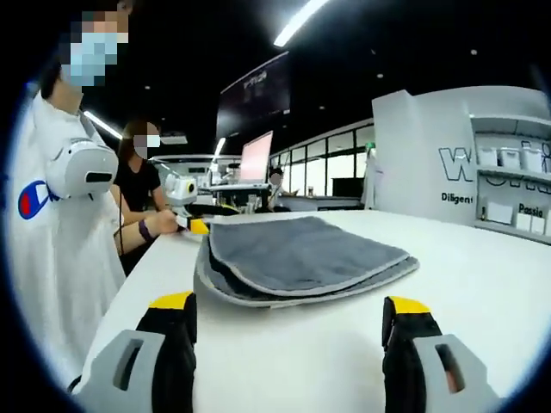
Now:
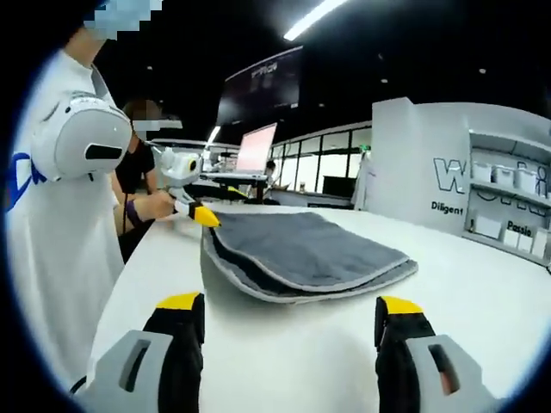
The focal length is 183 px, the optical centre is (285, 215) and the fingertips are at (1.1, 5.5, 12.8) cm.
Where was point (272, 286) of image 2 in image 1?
[245, 291]
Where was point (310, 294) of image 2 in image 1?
[283, 299]
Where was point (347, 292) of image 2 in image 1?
[328, 296]
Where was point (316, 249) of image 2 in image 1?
[307, 254]
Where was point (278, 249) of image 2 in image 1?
[267, 256]
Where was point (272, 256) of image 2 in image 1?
[258, 264]
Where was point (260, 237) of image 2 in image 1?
[252, 245]
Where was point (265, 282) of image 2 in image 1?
[239, 287]
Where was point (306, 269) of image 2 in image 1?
[287, 274]
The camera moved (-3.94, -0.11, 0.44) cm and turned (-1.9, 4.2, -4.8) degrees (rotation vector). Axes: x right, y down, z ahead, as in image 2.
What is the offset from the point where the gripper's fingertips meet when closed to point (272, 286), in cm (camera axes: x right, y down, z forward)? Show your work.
In image 1: (245, 291)
Lens distortion: small
Without the rotation = (245, 291) rotated by (1.9, -4.2, 4.8) degrees = (225, 281)
Shift in x = 225 - 272 = -47 px
Pixels from centre = 225 - 285 = -60 px
Depth = (focal length · move right - pixels from centre · move ahead) / shift = (183 · (-3.94) - (-60) · 0.44) / (-47) = (-721.02 - (-26.4)) / (-47) = -694.62 / (-47) = 14.8 cm
Right of the camera ≈ -1.1 cm
Down from the camera ≈ 6.0 cm
Offset = (right, down, depth) - fingertips = (-1.1, 6.0, 14.8) - (1.1, 5.5, 12.8) = (-2.2, 0.5, 2.0) cm
Is that point where the fingertips would close? no
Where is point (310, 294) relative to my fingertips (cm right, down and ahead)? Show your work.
In image 1: (283, 299)
Lens distortion: small
Without the rotation = (283, 299) rotated by (1.9, -4.2, 4.8) degrees = (263, 291)
Shift in x = 263 - 310 = -47 px
Pixels from centre = 263 - 285 = -22 px
Depth = (focal length · move right - pixels from centre · move ahead) / shift = (183 · (-3.94) - (-22) · 0.44) / (-47) = (-721.02 - (-9.68)) / (-47) = -711.34 / (-47) = 15.1 cm
Right of the camera ≈ 2.2 cm
Down from the camera ≈ 7.0 cm
Offset = (right, down, depth) - fingertips = (2.2, 7.0, 15.1) - (1.1, 5.5, 12.8) = (1.1, 1.5, 2.3) cm
Is that point where the fingertips would close? no
